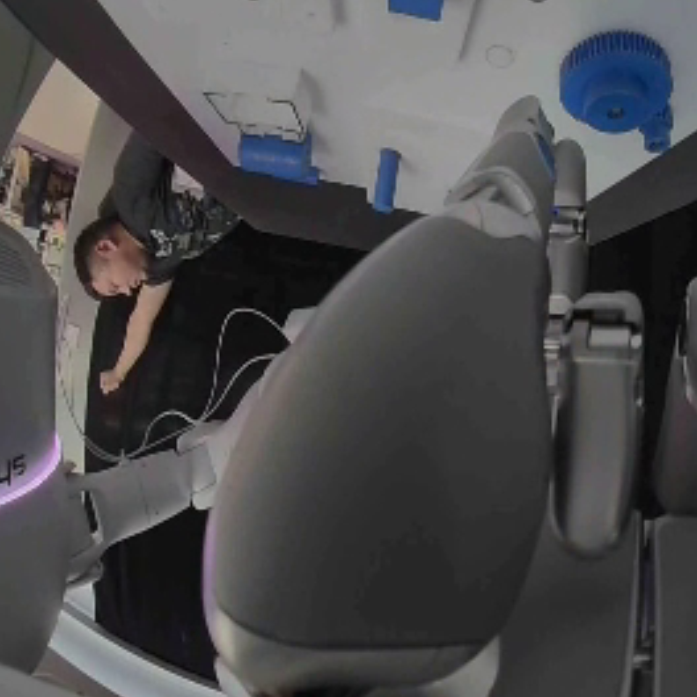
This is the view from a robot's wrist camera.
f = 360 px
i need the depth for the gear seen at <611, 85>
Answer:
~108 mm
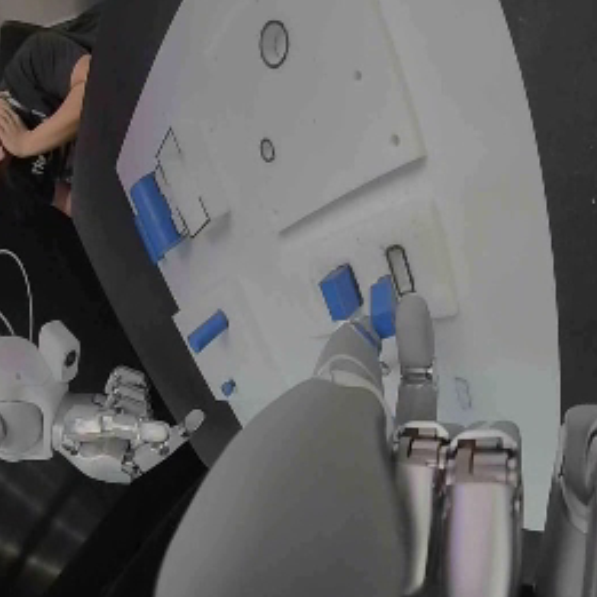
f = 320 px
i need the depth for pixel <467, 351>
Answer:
~156 mm
